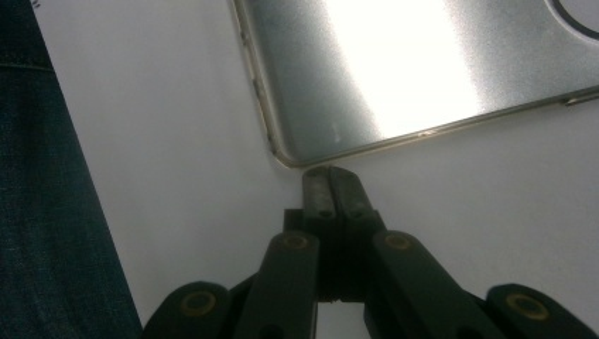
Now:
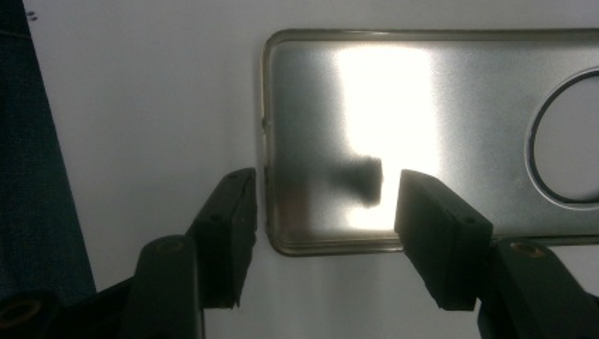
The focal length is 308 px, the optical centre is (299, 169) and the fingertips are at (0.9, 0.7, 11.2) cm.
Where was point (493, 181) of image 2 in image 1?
[517, 39]
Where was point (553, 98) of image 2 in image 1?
out of view
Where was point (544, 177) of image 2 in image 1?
[581, 19]
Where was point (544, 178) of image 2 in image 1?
[581, 20]
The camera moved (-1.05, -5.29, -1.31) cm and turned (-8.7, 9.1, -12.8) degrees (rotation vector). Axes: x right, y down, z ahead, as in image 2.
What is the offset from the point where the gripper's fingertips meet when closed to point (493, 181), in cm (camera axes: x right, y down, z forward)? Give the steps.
In image 1: (517, 39)
Lens distortion: small
Without the rotation = (517, 39) rotated by (8.7, -9.1, 12.8) degrees = (488, 43)
Disparity in y = 43 - 181 = -138 px
Pixels from centre = 43 - 169 = -126 px
Depth = (focal length * move down - pixels from centre * move ahead) / disparity = (308 * (-5.29) - (-126) * (-1.31)) / (-138) = (-1629.32 - 165.06) / (-138) = -1794.38 / (-138) = 13.0 cm
Right of the camera = (x - centre x) * depth / focal length = (493 - 299) * 13.0 / 308 = 8.2 cm
Down from the camera = (y - centre y) * depth / focal length = (181 - 169) * 13.0 / 308 = 0.5 cm
From the fingertips = (right, down, depth) - fingertips = (8.2, 0.5, 13.0) - (0.9, 0.7, 11.2) = (7.3, -0.2, 1.8) cm
Between the fingers? no
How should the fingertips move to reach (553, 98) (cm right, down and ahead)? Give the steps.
In image 1: out of view, so can't triangulate
Estimated depth: about 12.4 cm
Right of the camera = (x - centre x) * depth / focal length = (553 - 299) * 12.4 / 308 = 10.2 cm
Down from the camera = (y - centre y) * depth / focal length = (98 - 169) * 12.4 / 308 = -2.9 cm
From the fingertips = (right, down, depth) - fingertips = (10.2, -2.9, 12.4) - (0.9, 0.7, 11.2) = (9.3, -3.6, 1.2) cm
Between the fingers? no
